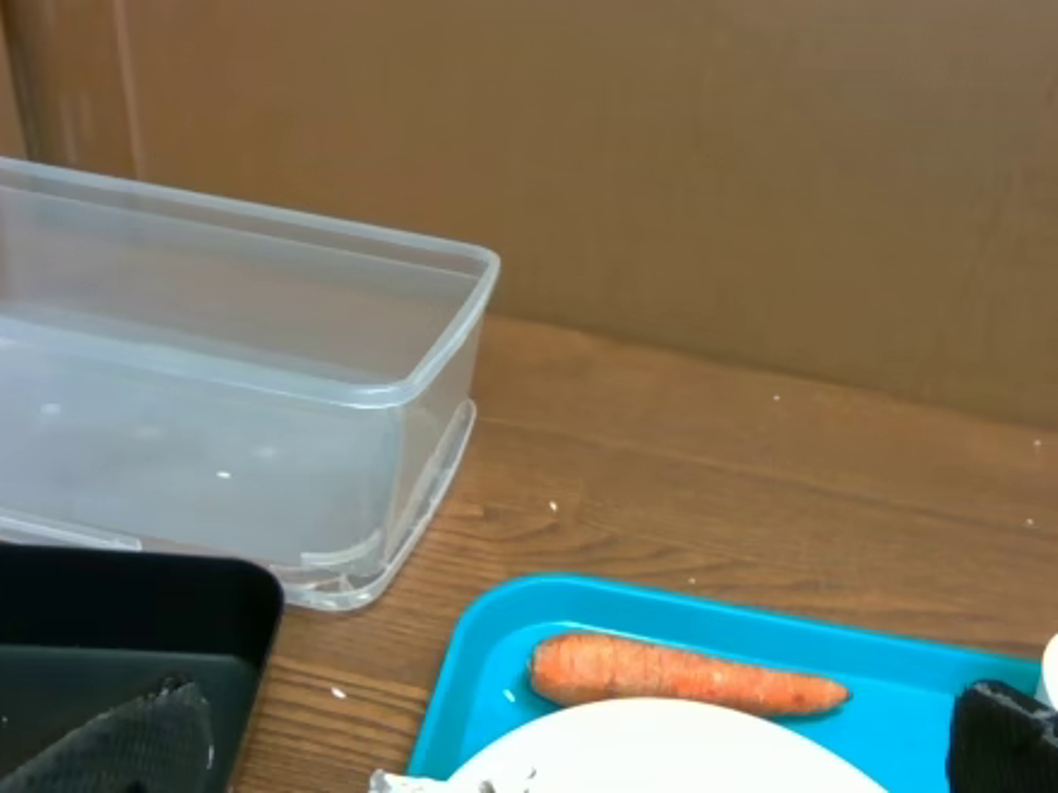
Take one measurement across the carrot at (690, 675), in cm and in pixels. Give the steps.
Physical size: about 12.4 cm
Endpoints: (530, 667), (837, 683)
Size in pixels = sqrt((837 - 530)^2 + (683 - 667)^2) = 307 px
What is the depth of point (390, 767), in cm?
26.7
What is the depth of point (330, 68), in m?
0.544
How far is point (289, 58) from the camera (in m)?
0.544
